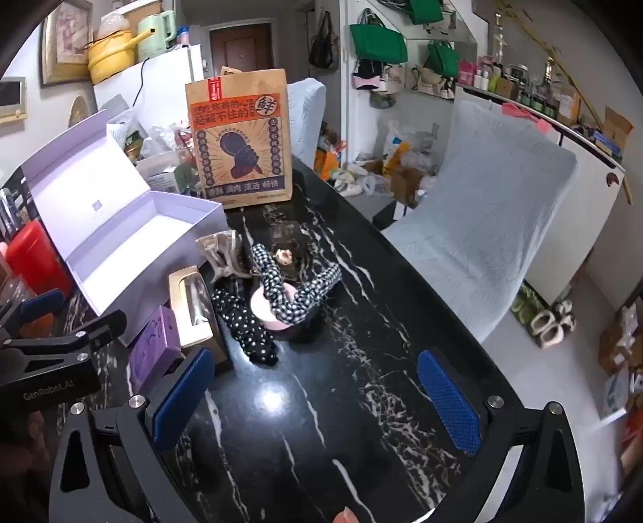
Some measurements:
- the pink case at pixel <269, 309> depth (from camera): 23.4 centimeters
- the spot at <246, 375> depth (from camera): 20.8 centimeters
- the pale blue chair at pixel <482, 225> depth (from camera): 59.5 centimeters
- the spot at <344, 274> depth (from camera): 29.5 centimeters
- the spot at <236, 185> depth (from camera): 37.9 centimeters
- the spot at <232, 361> depth (from camera): 21.9 centimeters
- range to the spot at <323, 437>: 16.9 centimeters
- the pink case at pixel <269, 309> to the spot at <232, 361> dist: 6.3 centimeters
